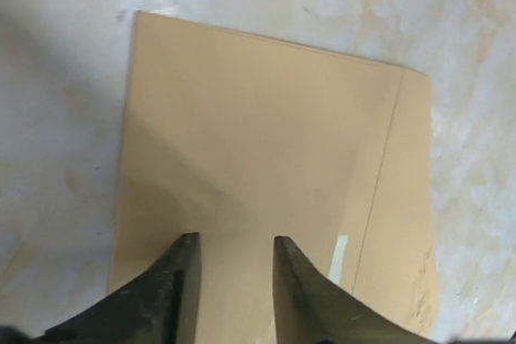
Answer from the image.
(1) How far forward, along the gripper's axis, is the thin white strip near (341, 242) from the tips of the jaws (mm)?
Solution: Estimated 25 mm.
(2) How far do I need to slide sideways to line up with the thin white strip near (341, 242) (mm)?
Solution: 44 mm to the right or so.
